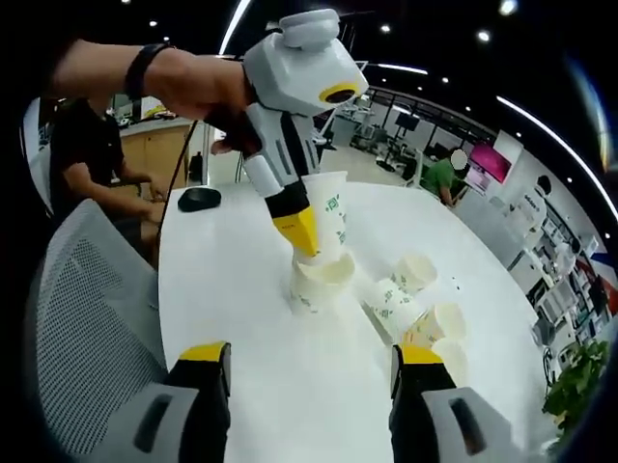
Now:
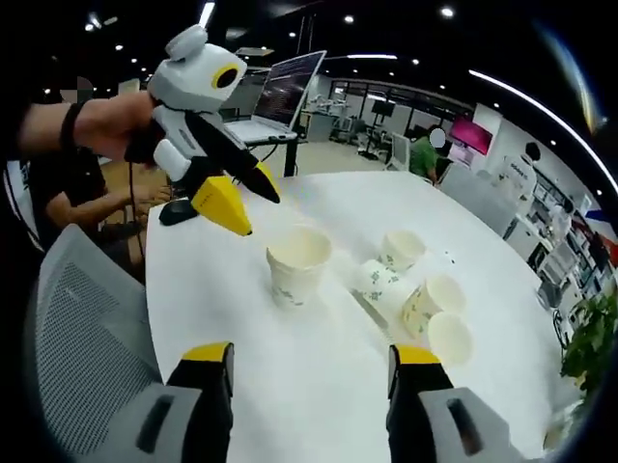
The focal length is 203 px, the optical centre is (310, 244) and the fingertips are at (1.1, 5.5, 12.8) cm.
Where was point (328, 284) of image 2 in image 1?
[344, 296]
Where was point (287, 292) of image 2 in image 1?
[306, 300]
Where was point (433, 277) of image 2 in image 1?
[441, 304]
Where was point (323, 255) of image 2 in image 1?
[348, 271]
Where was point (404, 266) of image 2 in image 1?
[415, 288]
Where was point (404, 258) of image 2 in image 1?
[416, 280]
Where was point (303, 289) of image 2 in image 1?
[321, 299]
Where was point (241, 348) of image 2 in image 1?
[251, 347]
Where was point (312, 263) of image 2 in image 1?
[336, 281]
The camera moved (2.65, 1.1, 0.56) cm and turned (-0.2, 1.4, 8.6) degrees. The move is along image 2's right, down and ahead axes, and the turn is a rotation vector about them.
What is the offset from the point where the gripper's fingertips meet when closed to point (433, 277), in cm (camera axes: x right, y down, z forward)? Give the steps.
Match in image 1: (441, 304)
Lens distortion: too large to triangulate
Depth by eye ≈ 23.9 cm
Right of the camera ≈ 16.8 cm
Down from the camera ≈ 4.5 cm
Offset = (right, down, depth) − fingertips = (16.8, 4.5, 23.9) − (1.1, 5.5, 12.8) = (15.7, -1.0, 11.1) cm
Between the fingers? no
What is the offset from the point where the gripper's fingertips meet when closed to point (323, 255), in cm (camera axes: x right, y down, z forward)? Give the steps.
Match in image 1: (348, 271)
Lens distortion: small
With the camera's turn undone = (348, 271) rotated by (0.2, -1.4, -8.6) degrees = (346, 265)
Disparity in x = 346 − 323 = 23 px
Pixels from centre = 346 − 310 = 36 px
Depth = (focal length × move right − pixels from centre × move ahead) / disparity = (203 × 2.65 − 36 × 0.56) / 23 = (537.95 − 20.16) / 23 = 517.79 / 23 = 22.5 cm
Right of the camera = (x − centre x) × depth / focal length = (323 − 310) × 22.5 / 203 = 1.4 cm
Down from the camera = (y − centre y) × depth / focal length = (255 − 244) × 22.5 / 203 = 1.2 cm
Offset = (right, down, depth) − fingertips = (1.4, 1.2, 22.5) − (1.1, 5.5, 12.8) = (0.3, -4.3, 9.7) cm
Between the fingers? no
